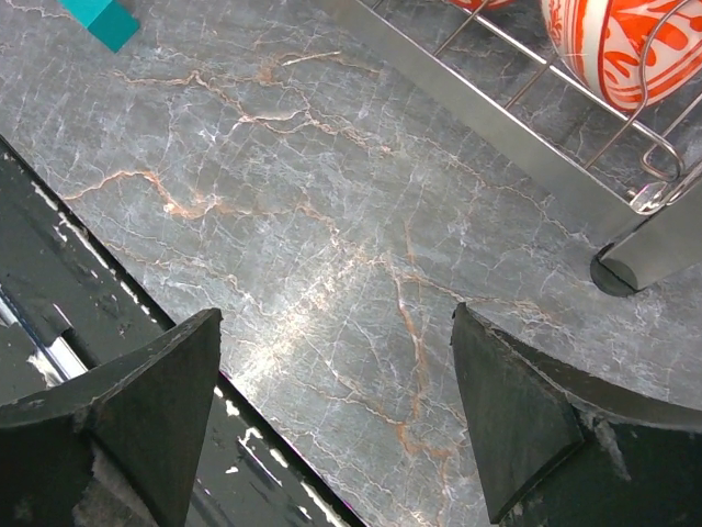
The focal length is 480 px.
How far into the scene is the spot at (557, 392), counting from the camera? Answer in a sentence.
The distance between the lens and the spot at (557, 392) is 8.2 centimetres.
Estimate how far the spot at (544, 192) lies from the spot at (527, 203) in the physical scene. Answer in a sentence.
The Euclidean distance from the spot at (527, 203) to the spot at (544, 192) measures 0.9 centimetres.
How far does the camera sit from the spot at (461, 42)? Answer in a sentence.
Along the camera's viewing axis, the spot at (461, 42) is 24.7 centimetres out.
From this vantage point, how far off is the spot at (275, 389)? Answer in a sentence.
The spot at (275, 389) lies at roughly 23.2 centimetres from the camera.
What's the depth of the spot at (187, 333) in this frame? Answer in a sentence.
The distance between the camera and the spot at (187, 333) comes out to 11.6 centimetres.
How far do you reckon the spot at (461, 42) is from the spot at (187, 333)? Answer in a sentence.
distance from the spot at (461, 42) to the spot at (187, 333) is roughly 21.0 centimetres
